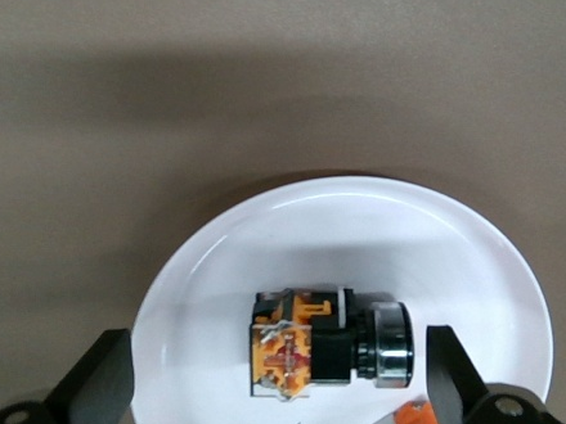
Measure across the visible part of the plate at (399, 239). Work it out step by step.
Real size ≈ 17.8 cm
Opposite edges: (136, 318), (548, 318)
Size in pixels = 548 - 136 = 412 px
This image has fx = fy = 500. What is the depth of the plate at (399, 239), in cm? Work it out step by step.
Distance = focal length · real size / size in pixels = 500 · 17.8 / 412 = 21.6 cm
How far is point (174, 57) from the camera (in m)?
0.197
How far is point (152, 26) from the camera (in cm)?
19.3
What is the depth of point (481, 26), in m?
0.202
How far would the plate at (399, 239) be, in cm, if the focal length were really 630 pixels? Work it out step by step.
Distance = focal length · real size / size in pixels = 630 · 17.8 / 412 = 27.2 cm
